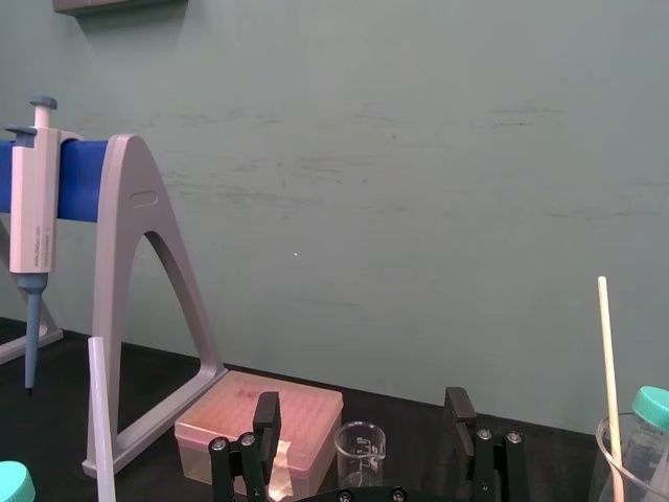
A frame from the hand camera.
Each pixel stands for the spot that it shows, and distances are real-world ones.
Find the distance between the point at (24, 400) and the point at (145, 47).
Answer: The distance is about 598 millimeters.
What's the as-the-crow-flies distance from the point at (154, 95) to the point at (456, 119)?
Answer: Straight line: 538 millimeters.
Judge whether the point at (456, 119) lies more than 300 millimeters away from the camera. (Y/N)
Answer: Y
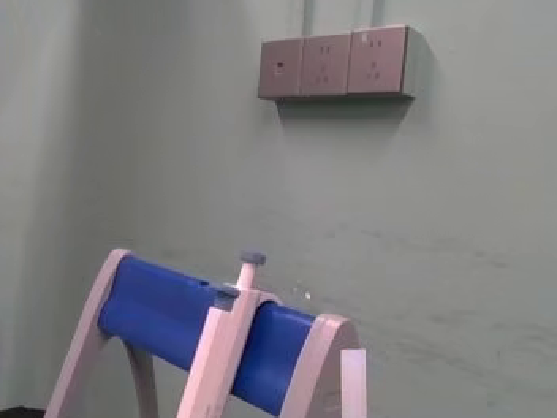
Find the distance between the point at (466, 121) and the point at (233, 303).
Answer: The distance is about 449 millimeters.
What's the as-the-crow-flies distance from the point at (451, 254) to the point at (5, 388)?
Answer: Straight line: 1325 millimeters.
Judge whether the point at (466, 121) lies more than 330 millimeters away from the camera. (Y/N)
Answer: Y
